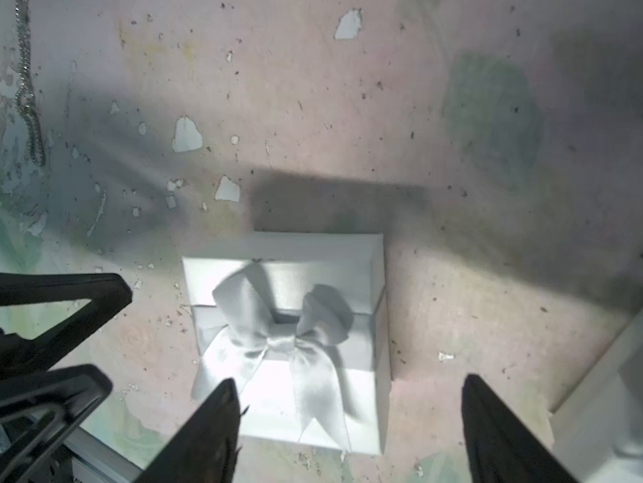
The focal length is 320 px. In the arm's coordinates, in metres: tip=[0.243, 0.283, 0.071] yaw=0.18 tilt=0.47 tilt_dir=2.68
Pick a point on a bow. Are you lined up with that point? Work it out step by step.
Bow: pixel (250, 335)
Going straight down, the gripper lands at: (373, 335)
Offset right in the picture ≈ -0.045 m
Offset up in the picture ≈ -0.003 m
Picture right, in the arm's axes = (cos(yaw), sin(yaw)) = (cos(0.18), sin(0.18)) = (0.984, 0.179)
Picture up, in the arm's axes = (-sin(yaw), cos(yaw)) = (-0.179, 0.984)
Move = offset right × picture right + offset up × picture up = -0.045 × (0.984, 0.179) + (-0.003) × (-0.179, 0.984) = (-0.044, -0.011) m
New position = tip + move = (0.243, 0.283) + (-0.044, -0.011) = (0.199, 0.272) m
Length of the move = √((-0.044)² + (-0.011)²) = 0.045 m
Lined up (within 0.02 m)? 0.045 ≥ 0.02, so no
